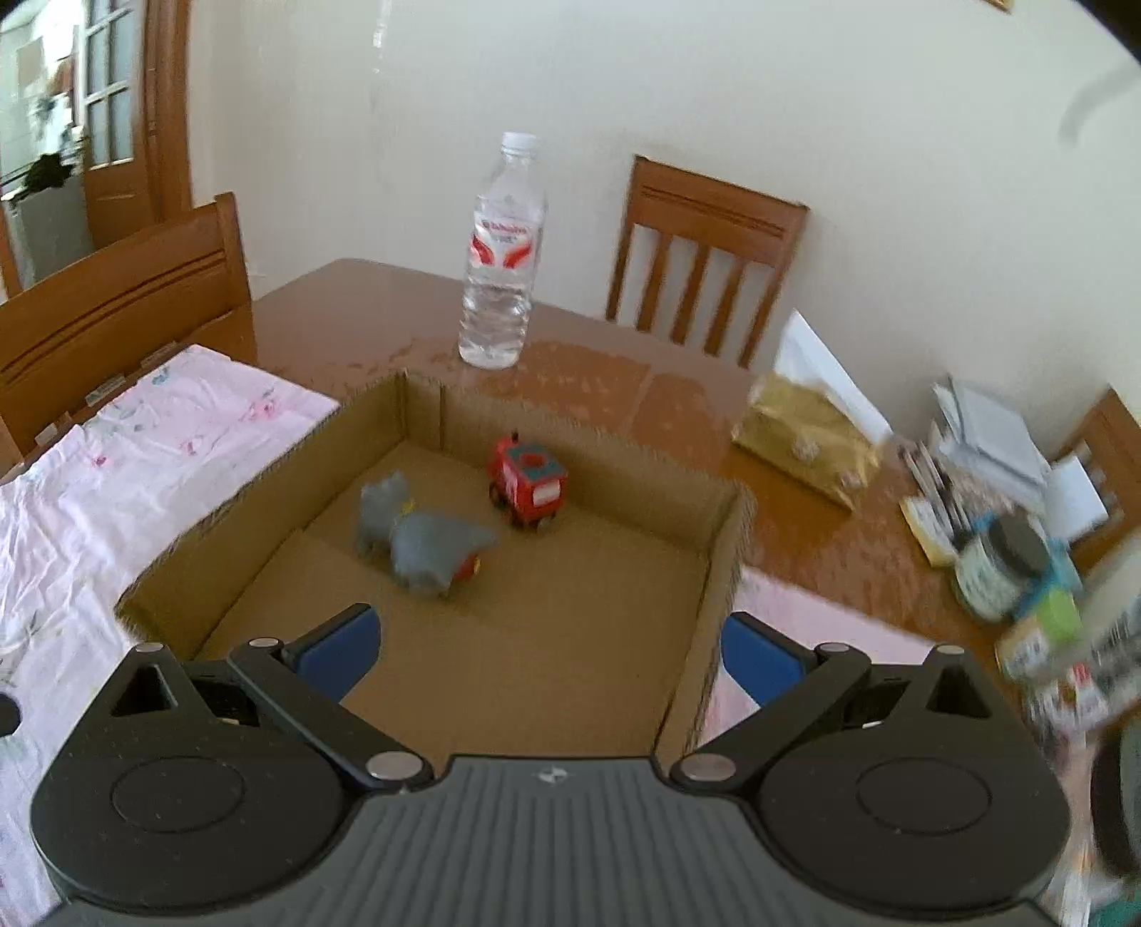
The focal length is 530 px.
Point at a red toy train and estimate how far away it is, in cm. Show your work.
Position in the image: (528, 480)
Opposite edges: (494, 451), (555, 513)
Size in the image = sqrt((555 - 494)^2 + (513 - 451)^2) = 87 px
Real size ≈ 5.3 cm
Distance from the camera = focal length * real size / size in the image = 530 * 5.3 / 87 = 32.3 cm
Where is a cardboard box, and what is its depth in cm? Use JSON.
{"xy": [580, 645], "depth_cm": 28.2}
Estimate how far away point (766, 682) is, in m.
0.105
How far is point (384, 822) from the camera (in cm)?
4.5
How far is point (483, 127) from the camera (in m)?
1.044
